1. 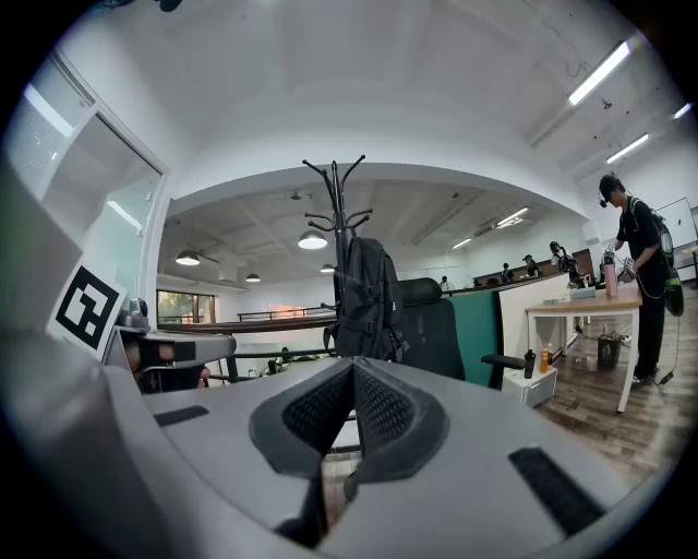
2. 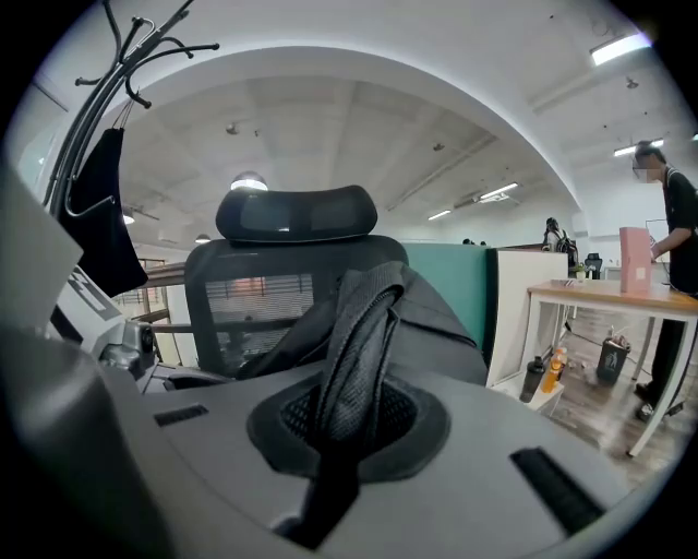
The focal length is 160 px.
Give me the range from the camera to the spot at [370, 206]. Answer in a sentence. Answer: Along the camera's viewing axis, the spot at [370, 206] is 0.36 meters out.
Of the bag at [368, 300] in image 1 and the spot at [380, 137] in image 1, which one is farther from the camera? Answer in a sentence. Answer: Between the spot at [380, 137] in image 1 and the bag at [368, 300] in image 1, the more distant from the lens is the spot at [380, 137] in image 1.
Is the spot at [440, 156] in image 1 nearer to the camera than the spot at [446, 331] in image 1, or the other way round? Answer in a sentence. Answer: The spot at [446, 331] in image 1 and the spot at [440, 156] in image 1 differ in depth, and the closer of them is the spot at [446, 331] in image 1.
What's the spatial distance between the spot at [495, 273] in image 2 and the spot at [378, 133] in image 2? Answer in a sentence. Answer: distance from the spot at [495, 273] in image 2 to the spot at [378, 133] in image 2 is roughly 3.21 meters
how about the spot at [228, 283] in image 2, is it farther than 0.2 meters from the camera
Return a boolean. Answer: true
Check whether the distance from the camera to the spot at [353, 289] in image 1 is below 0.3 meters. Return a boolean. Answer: false
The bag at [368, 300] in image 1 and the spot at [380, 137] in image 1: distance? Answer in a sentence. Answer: Going straight from the bag at [368, 300] in image 1 to the spot at [380, 137] in image 1 covers 1.57 meters.
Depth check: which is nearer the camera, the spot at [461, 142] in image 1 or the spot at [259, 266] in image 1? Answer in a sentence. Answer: The spot at [461, 142] in image 1 and the spot at [259, 266] in image 1 differ in depth, and the closer of them is the spot at [461, 142] in image 1.
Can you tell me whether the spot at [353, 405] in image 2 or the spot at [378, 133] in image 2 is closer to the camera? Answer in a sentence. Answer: Between the spot at [378, 133] in image 2 and the spot at [353, 405] in image 2, the nearer to the camera turns out to be the spot at [353, 405] in image 2.
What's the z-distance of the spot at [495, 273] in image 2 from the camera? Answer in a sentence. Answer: The photo places the spot at [495, 273] in image 2 at a depth of 0.60 meters.
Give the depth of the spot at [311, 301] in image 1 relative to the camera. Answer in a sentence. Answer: The spot at [311, 301] in image 1 appears at a camera distance of 5.56 meters.
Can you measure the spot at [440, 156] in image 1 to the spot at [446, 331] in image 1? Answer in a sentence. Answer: A straight line from the spot at [440, 156] in image 1 to the spot at [446, 331] in image 1 would be 1.54 meters long.
